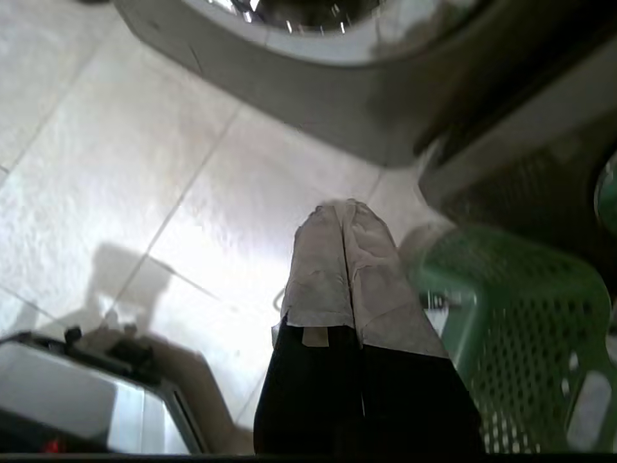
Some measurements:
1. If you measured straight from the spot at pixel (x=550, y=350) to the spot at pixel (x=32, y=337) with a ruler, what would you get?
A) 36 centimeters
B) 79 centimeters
B
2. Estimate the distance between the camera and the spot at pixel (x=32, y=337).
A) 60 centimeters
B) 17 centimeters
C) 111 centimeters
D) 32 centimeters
A
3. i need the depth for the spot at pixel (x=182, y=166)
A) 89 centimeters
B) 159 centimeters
A
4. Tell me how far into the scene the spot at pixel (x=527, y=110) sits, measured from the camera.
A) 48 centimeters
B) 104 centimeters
A
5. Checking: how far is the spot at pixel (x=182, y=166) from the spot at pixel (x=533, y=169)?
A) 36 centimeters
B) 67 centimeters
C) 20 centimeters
B
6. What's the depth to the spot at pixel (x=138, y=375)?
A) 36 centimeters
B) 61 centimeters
B
